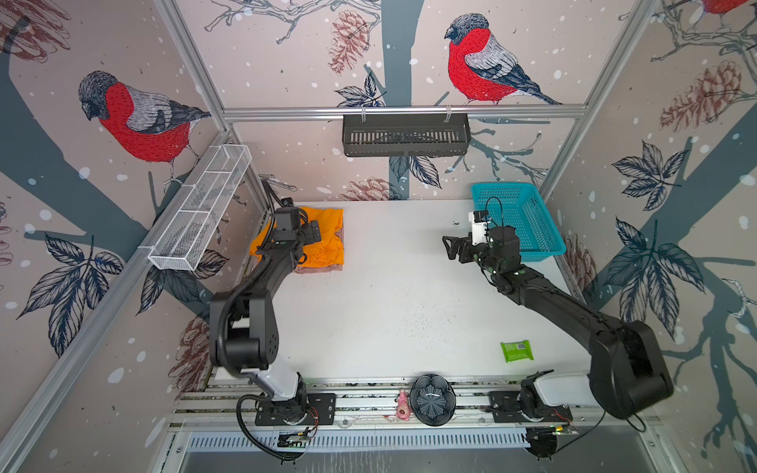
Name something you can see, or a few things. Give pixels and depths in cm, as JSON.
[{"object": "white wire mesh basket", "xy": [185, 242], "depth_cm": 71.4}, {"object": "horizontal aluminium frame bar", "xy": [347, 111], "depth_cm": 95.4}, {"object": "small pink toy", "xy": [403, 408], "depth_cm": 71.4}, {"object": "black round flower-shaped bowl", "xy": [433, 400], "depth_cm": 74.8}]
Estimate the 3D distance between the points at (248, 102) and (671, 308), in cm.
128.7
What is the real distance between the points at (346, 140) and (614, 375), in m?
0.86
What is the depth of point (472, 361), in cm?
83.0
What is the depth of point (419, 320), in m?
0.90
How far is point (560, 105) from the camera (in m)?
0.94
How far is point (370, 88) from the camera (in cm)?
91.4
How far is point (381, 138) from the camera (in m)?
1.07
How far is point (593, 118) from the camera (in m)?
0.94
